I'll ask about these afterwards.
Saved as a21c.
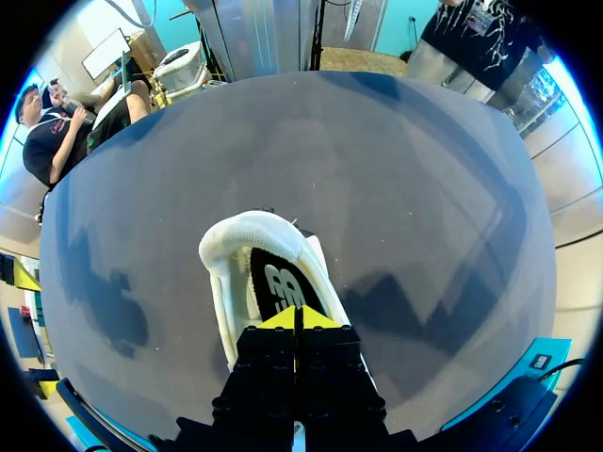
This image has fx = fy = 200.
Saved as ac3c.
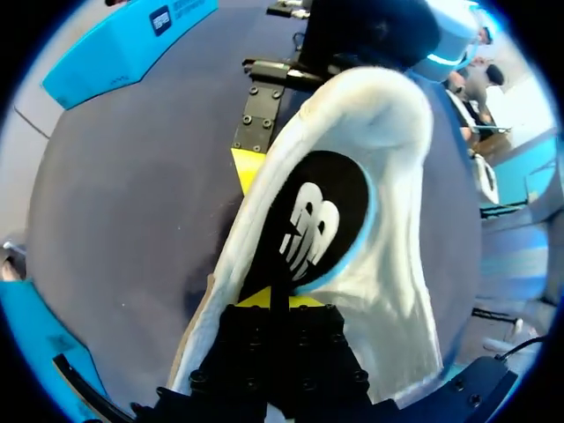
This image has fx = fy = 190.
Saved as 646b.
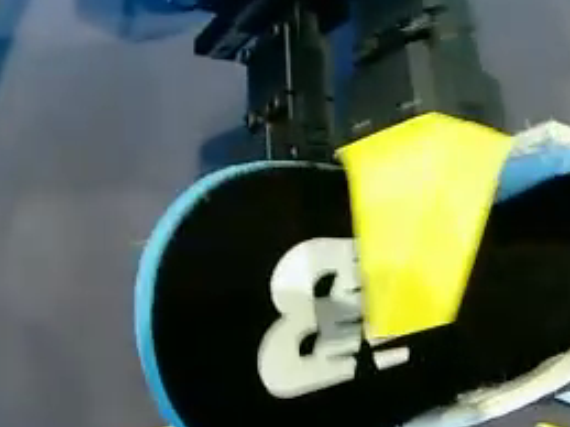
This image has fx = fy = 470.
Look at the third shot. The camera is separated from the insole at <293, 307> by 3.1 in.
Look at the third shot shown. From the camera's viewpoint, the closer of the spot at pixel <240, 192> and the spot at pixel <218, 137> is the spot at pixel <240, 192>.
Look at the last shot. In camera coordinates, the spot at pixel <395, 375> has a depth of 3.5 in.
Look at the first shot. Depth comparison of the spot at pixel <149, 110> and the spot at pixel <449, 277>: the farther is the spot at pixel <149, 110>.
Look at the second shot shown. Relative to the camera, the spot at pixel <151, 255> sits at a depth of 5.5 in.
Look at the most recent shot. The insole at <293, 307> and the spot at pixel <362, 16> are 2.3 in apart.
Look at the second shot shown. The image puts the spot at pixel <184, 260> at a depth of 5.6 in.
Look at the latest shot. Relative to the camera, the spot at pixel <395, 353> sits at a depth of 3.5 in.
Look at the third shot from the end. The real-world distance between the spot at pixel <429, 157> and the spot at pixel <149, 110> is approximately 51.5 in.
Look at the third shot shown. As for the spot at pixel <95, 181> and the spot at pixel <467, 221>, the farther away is the spot at pixel <95, 181>.
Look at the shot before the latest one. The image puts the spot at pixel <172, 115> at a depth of 6.4 in.
